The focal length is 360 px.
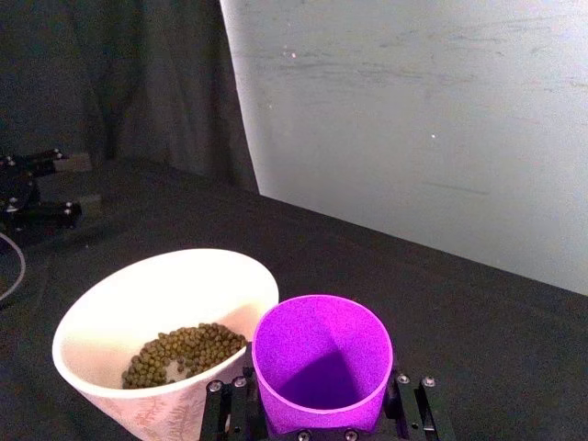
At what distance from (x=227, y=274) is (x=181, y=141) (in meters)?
0.697

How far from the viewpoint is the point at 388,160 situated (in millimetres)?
724

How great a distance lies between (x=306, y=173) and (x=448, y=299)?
60.5 cm

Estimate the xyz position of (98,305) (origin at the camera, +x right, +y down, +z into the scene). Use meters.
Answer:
(-0.133, 0.058, 0.246)

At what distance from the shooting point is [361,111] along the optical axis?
2.361 ft

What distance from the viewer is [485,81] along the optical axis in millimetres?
557

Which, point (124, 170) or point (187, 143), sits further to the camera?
point (187, 143)

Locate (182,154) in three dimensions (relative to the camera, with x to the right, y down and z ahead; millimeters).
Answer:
(-278, -166, 904)

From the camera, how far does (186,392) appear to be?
0.174 meters

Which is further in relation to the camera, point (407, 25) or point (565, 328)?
point (407, 25)

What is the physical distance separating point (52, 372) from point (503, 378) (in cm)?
34.1

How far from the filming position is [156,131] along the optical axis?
867 millimetres

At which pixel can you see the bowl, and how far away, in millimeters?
(166, 317), 286 millimeters

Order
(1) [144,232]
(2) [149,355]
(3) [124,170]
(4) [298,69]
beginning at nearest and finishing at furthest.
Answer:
(2) [149,355] → (1) [144,232] → (3) [124,170] → (4) [298,69]

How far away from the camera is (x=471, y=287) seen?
0.331 meters

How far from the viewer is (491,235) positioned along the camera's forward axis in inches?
25.40

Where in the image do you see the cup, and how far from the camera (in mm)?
(322, 363), 165 mm

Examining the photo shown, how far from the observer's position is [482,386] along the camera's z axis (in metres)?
0.245

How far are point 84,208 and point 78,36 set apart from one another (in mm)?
574
